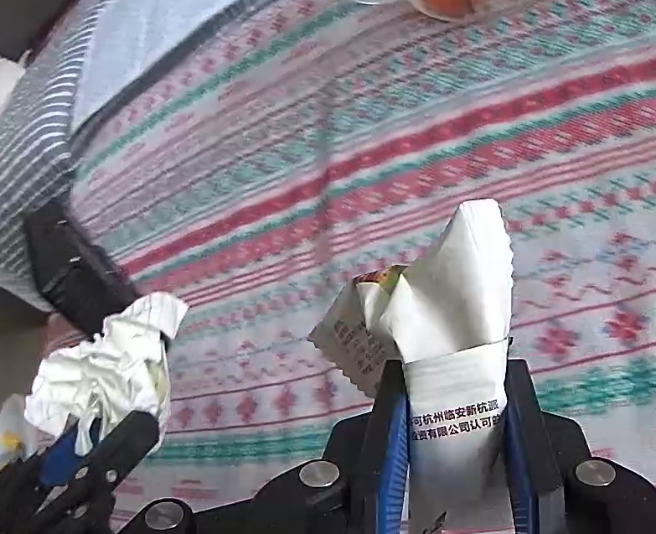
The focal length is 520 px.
**distance camera the white printed snack wrapper at pixel <454, 318>
Use cm.**
About 10.4 centimetres

**the spot at pixel <195, 262> further than 16 centimetres from cam
Return a boolean.**
True

**Give me the depth of the spot at pixel <276, 342>. Use cm.**
About 28.2 centimetres

**Which of the spot at pixel <494, 16> or the spot at pixel <230, 0> is the shorter distance from the camera?**
The spot at pixel <494, 16>

